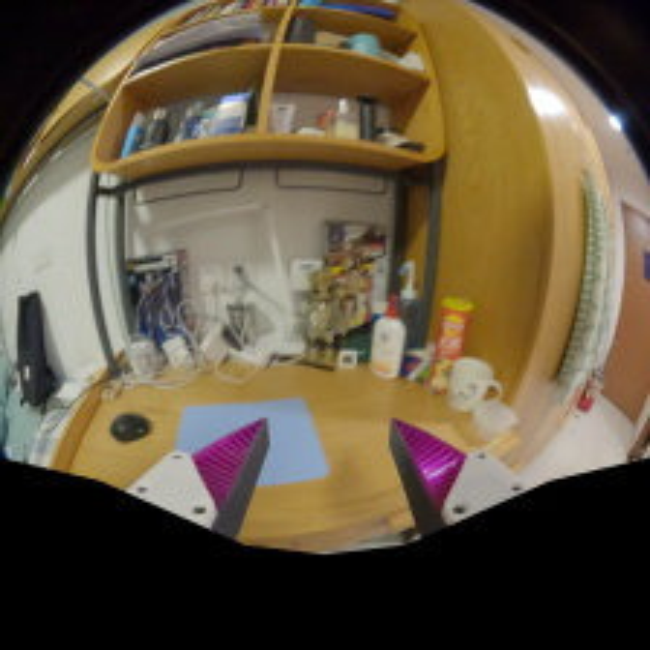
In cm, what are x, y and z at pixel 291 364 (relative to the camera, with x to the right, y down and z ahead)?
(-9.0, 10.7, 66.7)

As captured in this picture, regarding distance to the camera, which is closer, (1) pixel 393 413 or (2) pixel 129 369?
(1) pixel 393 413

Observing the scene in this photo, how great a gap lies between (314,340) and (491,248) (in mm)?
503

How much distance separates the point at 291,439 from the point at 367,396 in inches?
8.01

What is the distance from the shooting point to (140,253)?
0.612m

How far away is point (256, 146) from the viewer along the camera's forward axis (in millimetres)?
409

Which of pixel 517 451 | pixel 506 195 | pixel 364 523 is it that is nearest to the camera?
pixel 364 523

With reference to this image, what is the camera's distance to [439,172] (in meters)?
0.521

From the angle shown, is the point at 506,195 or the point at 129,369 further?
the point at 129,369

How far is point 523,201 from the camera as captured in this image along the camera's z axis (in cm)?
31.6

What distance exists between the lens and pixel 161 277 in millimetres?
589

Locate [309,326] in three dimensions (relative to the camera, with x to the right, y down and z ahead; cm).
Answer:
(-4.8, 0.7, 73.3)

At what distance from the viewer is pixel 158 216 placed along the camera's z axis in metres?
0.589

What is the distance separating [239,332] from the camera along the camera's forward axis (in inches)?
26.80

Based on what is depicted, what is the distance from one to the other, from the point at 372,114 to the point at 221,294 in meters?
0.648

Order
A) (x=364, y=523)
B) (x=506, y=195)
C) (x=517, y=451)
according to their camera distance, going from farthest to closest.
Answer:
1. (x=517, y=451)
2. (x=506, y=195)
3. (x=364, y=523)

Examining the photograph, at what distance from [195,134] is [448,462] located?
65.3 centimetres

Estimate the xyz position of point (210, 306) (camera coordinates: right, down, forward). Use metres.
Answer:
(-0.359, -0.056, 0.734)

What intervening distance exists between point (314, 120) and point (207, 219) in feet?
1.449

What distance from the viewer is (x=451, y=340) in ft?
1.648

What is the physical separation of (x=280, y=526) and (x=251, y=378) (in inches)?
15.33

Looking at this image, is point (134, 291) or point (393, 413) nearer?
point (393, 413)

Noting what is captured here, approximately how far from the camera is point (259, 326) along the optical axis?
80.1 cm
